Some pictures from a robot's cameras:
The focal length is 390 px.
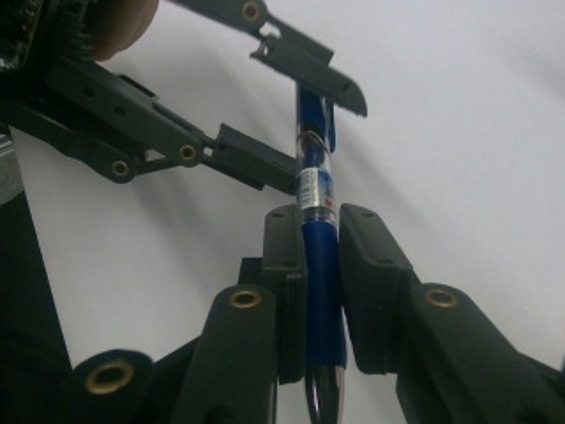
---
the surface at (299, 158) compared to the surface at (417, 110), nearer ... surface at (299, 158)
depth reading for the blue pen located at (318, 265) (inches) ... 3.4
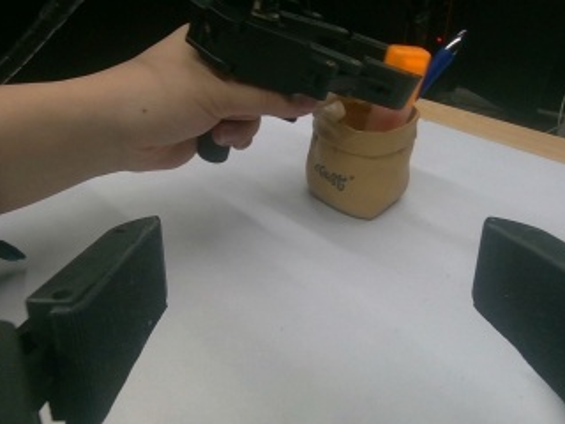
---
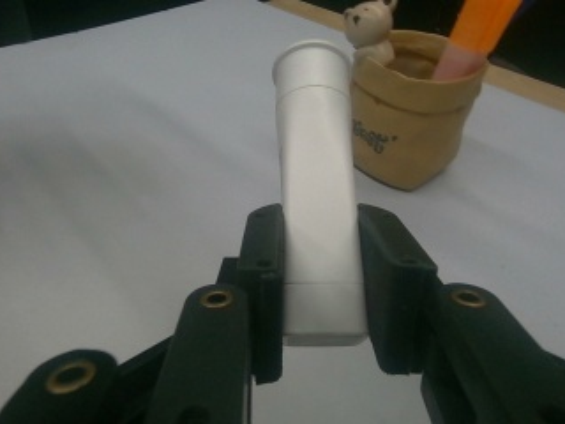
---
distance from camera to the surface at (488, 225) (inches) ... 9.3
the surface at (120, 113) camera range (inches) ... 12.9
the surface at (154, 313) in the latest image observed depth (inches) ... 7.4
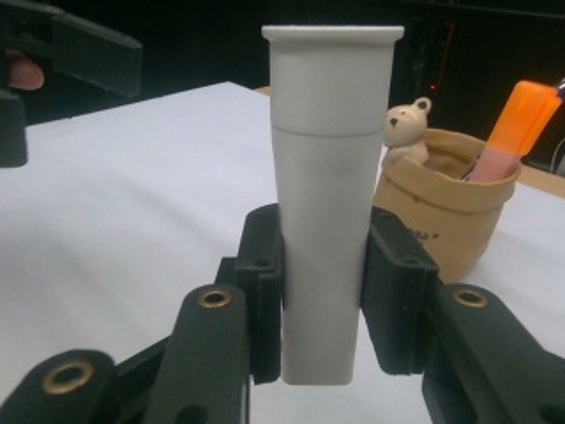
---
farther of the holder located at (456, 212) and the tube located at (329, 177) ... holder
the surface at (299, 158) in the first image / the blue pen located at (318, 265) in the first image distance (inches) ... 1.2
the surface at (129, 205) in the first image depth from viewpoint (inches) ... 7.3
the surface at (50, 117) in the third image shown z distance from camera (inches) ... 12.6
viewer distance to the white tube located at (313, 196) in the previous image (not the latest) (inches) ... 3.4
